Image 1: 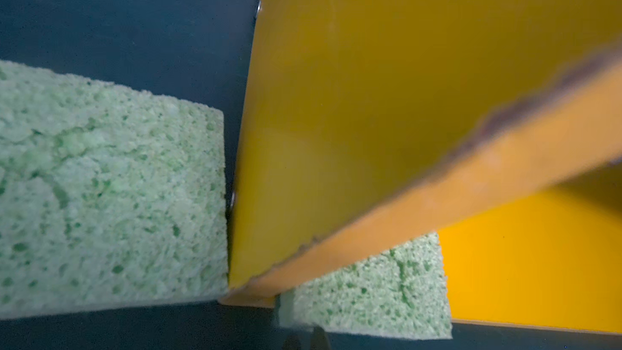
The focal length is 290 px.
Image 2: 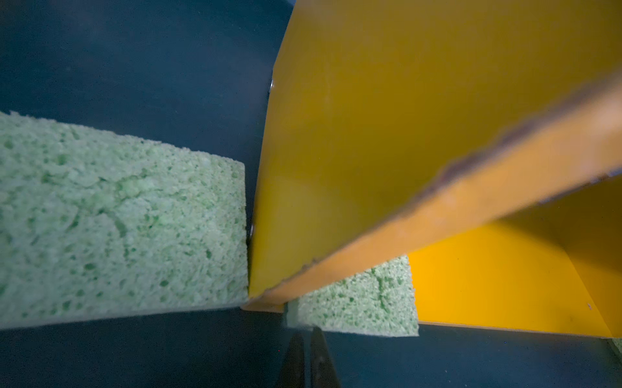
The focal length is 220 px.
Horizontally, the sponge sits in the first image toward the left.
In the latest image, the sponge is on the left.
